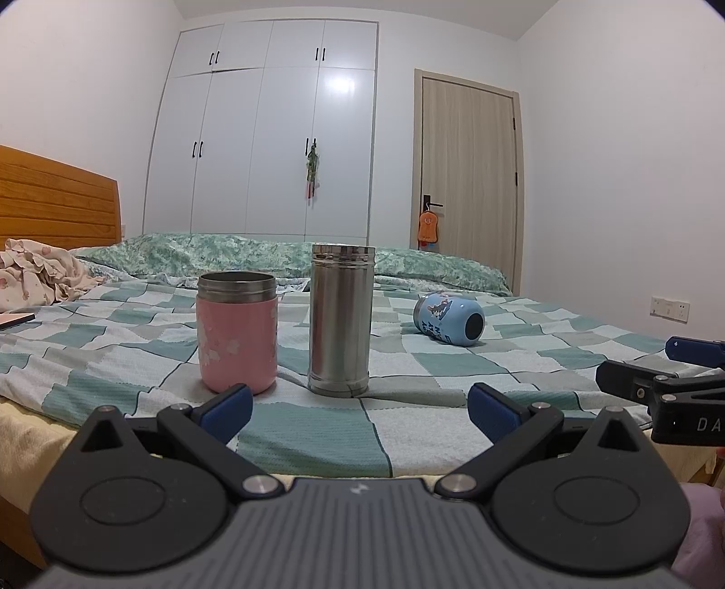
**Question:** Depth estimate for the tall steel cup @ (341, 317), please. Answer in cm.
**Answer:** 31.6 centimeters

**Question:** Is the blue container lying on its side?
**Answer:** Yes, the blue container is lying on its side.

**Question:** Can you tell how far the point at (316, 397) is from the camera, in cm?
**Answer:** 31.7 centimeters

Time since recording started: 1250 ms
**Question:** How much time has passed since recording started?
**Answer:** 1250 ms have passed since recording started.

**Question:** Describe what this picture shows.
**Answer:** A black gripper is in front of a bed with a checked cover, on which a pink container, a silver cylinder and a blue container lie or stand, with white cupboards and a wooden door behind.

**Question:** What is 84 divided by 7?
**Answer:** 84 divided by 7 is 12.

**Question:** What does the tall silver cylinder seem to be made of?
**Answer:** It seems to be made of shiny metal, such as stainless steel.

